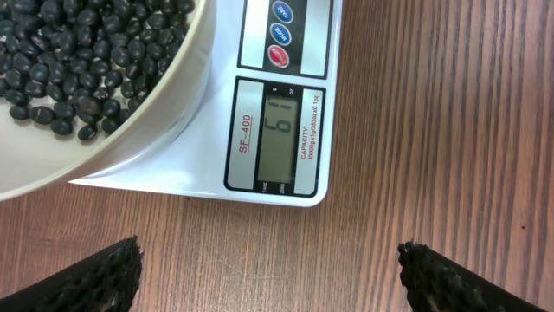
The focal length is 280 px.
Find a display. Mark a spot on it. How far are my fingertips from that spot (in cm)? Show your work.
Where the fingertips would meet: at (275, 256), depth ≈ 9.5 cm
Display: at (281, 107), depth ≈ 16.8 cm
Forward = object depth - fingertip depth = 16.8 - 9.5 = 7.3 cm
Right of the fingertips ≈ 0.3 cm
Down from the fingertips ≈ -6.3 cm
Distance = √(forward² + right² + down²) = √(7.3² + 0.3² + (-6.3)²) = 9.6 cm
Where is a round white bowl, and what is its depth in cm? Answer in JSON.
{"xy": [45, 159], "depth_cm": 13.6}
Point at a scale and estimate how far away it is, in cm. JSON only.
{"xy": [248, 152], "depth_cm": 16.5}
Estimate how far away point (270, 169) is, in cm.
16.5
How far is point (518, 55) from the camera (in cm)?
18.8
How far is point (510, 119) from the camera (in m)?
0.185
